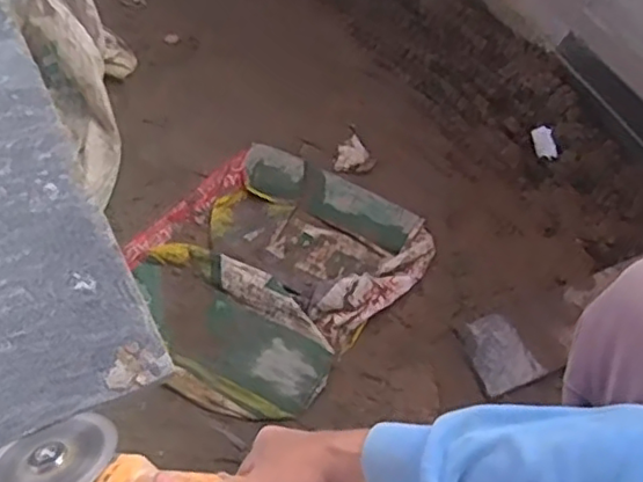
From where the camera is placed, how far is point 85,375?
23.46 inches

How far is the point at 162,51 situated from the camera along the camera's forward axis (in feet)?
4.06

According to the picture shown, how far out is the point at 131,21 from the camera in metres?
1.24

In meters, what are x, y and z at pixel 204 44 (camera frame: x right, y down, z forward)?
(-0.216, -0.362, 1.266)

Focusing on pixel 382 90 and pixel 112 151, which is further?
pixel 382 90

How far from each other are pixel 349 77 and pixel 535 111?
0.33 metres

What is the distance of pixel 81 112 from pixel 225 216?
0.29 m

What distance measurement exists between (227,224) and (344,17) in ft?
1.79

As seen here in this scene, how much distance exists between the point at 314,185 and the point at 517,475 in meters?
0.71

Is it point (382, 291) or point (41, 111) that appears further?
point (382, 291)

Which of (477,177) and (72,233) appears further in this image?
(477,177)

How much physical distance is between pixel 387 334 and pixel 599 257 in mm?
354

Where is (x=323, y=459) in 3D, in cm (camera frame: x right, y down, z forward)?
(0.2, 14.3, 44.9)

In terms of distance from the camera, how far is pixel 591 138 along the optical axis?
1102 mm

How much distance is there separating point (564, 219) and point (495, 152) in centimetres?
15.7

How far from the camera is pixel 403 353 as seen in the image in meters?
0.88

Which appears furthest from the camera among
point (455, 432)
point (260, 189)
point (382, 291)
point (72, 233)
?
point (260, 189)

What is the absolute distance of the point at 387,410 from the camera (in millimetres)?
843

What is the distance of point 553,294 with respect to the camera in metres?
0.95

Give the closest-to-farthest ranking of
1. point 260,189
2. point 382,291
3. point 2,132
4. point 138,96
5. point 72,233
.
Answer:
point 72,233, point 2,132, point 382,291, point 260,189, point 138,96

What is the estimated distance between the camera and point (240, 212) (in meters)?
1.02

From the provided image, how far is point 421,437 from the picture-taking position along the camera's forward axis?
430mm

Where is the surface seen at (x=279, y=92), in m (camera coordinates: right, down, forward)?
(-0.071, -0.253, 1.166)
